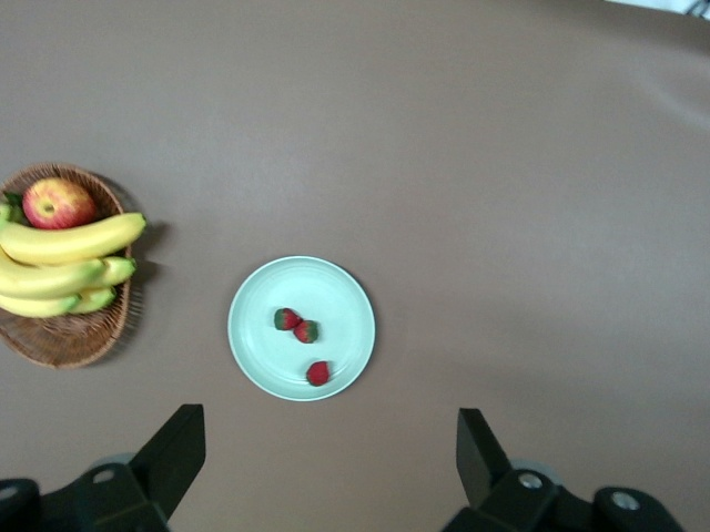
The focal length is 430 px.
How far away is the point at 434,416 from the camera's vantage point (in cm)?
60.4

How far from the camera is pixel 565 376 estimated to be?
0.592 meters

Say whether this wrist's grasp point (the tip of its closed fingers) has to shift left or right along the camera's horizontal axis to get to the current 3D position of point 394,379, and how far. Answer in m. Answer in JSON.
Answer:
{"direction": "right", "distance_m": 0.061}

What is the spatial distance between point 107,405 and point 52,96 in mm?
445

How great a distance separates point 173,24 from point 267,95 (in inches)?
6.34

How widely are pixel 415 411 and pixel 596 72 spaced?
0.517 metres

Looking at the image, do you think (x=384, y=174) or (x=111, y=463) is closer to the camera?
(x=111, y=463)

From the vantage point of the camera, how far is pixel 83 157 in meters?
0.599

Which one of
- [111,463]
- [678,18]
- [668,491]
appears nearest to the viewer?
[111,463]

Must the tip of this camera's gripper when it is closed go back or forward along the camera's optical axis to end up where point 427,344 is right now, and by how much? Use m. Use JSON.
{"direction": "forward", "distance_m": 0.433}

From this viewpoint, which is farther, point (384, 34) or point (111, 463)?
point (384, 34)

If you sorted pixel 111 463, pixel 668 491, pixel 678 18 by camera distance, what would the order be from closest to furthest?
pixel 111 463, pixel 678 18, pixel 668 491

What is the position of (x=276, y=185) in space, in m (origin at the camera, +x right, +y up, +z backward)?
(-0.112, 0.117, -0.591)

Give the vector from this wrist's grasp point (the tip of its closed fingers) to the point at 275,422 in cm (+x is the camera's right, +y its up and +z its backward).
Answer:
(-10.9, -15.7, -45.2)

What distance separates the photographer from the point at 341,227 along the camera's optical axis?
1.941ft

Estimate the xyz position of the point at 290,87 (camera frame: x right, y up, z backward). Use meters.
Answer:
(-0.092, 0.249, -0.579)

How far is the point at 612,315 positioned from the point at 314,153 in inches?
18.25

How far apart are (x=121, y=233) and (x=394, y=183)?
0.358 metres

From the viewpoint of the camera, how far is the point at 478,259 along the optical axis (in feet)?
1.923

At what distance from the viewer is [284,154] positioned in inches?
23.11

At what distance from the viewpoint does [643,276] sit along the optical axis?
1.896 feet

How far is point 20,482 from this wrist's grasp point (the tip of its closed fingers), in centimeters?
9.5

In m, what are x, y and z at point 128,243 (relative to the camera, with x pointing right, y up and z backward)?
(-0.297, 0.036, -0.552)

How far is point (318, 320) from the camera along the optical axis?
0.599 meters

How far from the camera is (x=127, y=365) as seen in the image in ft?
2.034

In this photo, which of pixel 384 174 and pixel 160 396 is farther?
pixel 160 396

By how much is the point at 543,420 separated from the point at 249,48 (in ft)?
2.142
